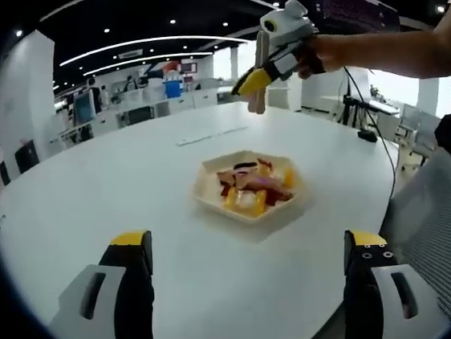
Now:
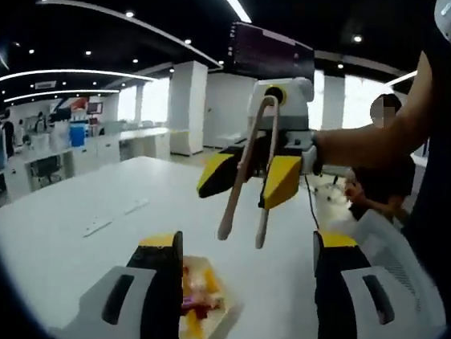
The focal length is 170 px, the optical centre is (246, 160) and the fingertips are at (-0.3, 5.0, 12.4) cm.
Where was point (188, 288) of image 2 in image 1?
[267, 176]
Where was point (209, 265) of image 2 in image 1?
[290, 165]
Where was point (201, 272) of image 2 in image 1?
[282, 169]
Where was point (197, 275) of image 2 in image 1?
[278, 171]
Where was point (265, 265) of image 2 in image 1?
[341, 181]
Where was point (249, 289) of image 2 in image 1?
[322, 194]
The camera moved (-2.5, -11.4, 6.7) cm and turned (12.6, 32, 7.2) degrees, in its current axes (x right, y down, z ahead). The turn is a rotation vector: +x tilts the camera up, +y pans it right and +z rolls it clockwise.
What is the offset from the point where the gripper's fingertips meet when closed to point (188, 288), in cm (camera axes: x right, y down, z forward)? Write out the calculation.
Match in image 1: (267, 176)
Lens distortion: too large to triangulate
Depth by eye ≈ 21.9 cm
Right of the camera ≈ -10.2 cm
Down from the camera ≈ 22.3 cm
Offset = (right, down, depth) - fingertips = (-10.2, 22.3, 21.9) - (-0.3, 5.0, 12.4) = (-9.9, 17.3, 9.5) cm
Between the fingers? no
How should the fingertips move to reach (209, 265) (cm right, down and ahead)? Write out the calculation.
Match in image 1: (290, 165)
Lens distortion: too large to triangulate
Depth by eye ≈ 27.9 cm
Right of the camera ≈ -7.4 cm
Down from the camera ≈ 20.5 cm
Offset = (right, down, depth) - fingertips = (-7.4, 20.5, 27.9) - (-0.3, 5.0, 12.4) = (-7.1, 15.5, 15.5) cm
Between the fingers? no
